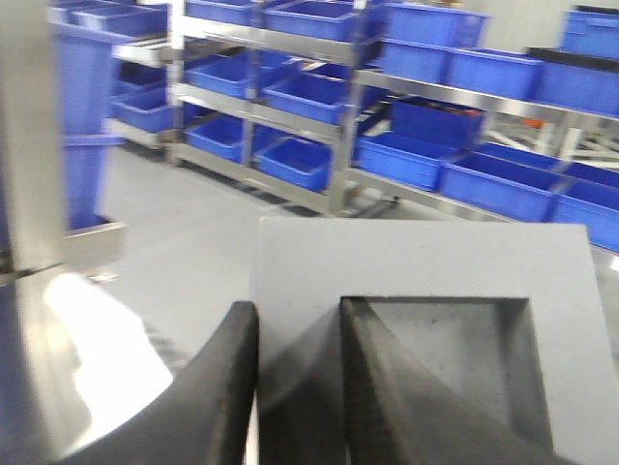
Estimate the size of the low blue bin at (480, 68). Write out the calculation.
True span ~ 37.3 cm
Opposite edges: (449, 62), (537, 80)
Span in pixels = sqrt((537 - 449)**2 + (80 - 62)**2) = 90 px
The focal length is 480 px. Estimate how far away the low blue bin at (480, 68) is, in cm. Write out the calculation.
Distance from the camera = focal length * true span / span in pixels = 480 * 37.3 / 90 = 198.9 cm
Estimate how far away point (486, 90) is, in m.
2.09
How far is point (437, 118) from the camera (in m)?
2.59
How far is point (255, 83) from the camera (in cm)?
283.4
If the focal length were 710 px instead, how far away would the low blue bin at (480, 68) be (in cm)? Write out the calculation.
Distance from the camera = focal length * true span / span in pixels = 710 * 37.3 / 90 = 294.3 cm
